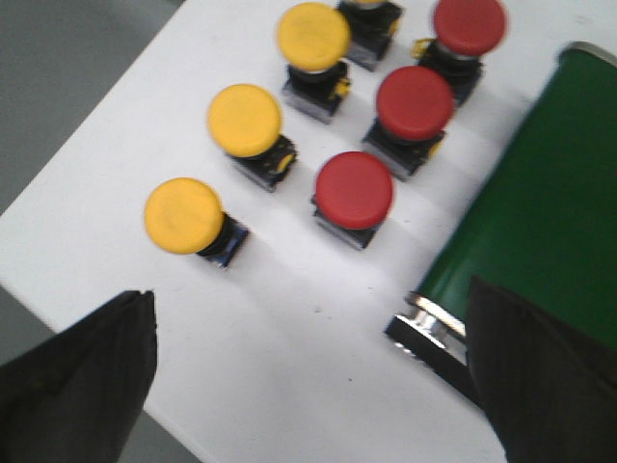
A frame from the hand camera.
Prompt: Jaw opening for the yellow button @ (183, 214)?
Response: A grasp on the yellow button @ (183, 214) requires a jaw opening of about 37 millimeters.

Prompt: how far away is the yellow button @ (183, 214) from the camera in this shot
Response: The z-distance from the camera to the yellow button @ (183, 214) is 225 millimeters.

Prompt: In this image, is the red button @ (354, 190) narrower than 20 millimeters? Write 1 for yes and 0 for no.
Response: 0

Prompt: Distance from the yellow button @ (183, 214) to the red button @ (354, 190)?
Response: The real-world distance between the red button @ (354, 190) and the yellow button @ (183, 214) is approximately 82 millimeters.

